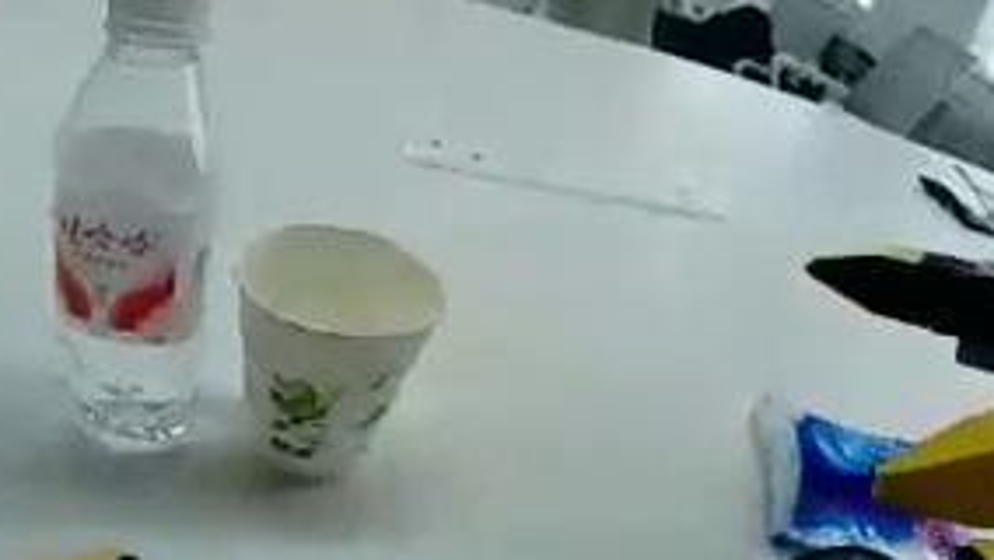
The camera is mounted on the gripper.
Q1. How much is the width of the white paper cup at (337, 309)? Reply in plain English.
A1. It's about 2.3 in across.

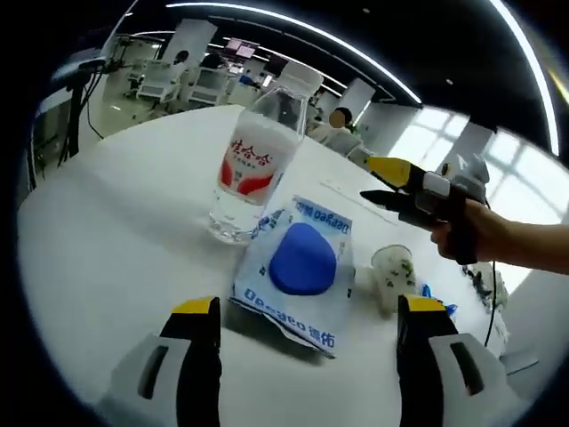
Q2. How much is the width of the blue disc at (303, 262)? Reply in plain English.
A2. It's about 2.9 in across.

